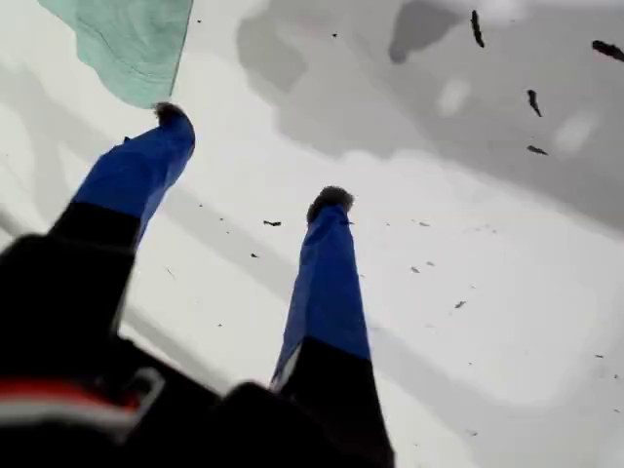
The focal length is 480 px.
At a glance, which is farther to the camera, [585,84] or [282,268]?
[282,268]

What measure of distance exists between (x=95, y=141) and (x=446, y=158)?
193 millimetres

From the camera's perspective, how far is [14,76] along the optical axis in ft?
0.875

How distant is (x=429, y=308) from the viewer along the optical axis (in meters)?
0.214

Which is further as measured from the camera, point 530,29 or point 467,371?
point 467,371

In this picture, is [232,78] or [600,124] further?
[232,78]

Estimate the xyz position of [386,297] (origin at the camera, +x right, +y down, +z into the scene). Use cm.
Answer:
(3.6, 3.0, 22.3)

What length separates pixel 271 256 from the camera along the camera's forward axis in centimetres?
24.8

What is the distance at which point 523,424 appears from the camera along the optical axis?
0.731 ft

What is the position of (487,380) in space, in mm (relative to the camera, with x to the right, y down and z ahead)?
(81, 67, 220)

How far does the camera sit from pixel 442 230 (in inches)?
7.42

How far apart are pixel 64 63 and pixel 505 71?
20.7cm

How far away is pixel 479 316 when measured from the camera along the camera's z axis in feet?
0.666

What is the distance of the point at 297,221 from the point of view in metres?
0.224

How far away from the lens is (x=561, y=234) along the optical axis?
0.166 metres

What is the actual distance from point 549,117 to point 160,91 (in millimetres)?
161

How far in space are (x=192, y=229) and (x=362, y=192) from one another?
11.3 cm

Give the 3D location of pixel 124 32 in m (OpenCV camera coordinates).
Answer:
(-0.080, -0.087, 0.208)

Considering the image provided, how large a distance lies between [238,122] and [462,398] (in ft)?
0.550

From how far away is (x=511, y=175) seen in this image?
0.163m

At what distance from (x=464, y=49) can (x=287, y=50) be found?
0.064 m
